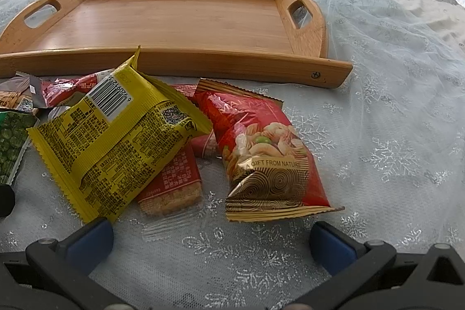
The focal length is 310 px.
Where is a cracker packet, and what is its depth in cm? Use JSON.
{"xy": [172, 188], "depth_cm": 15.5}
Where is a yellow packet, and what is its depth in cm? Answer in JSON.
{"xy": [118, 143], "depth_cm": 15.4}
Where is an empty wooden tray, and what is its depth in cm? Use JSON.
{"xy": [172, 24], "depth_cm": 32.4}
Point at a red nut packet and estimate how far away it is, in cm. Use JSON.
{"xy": [266, 151], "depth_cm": 13.6}
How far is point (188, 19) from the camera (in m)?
0.338
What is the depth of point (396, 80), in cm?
25.9
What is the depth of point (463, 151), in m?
0.186
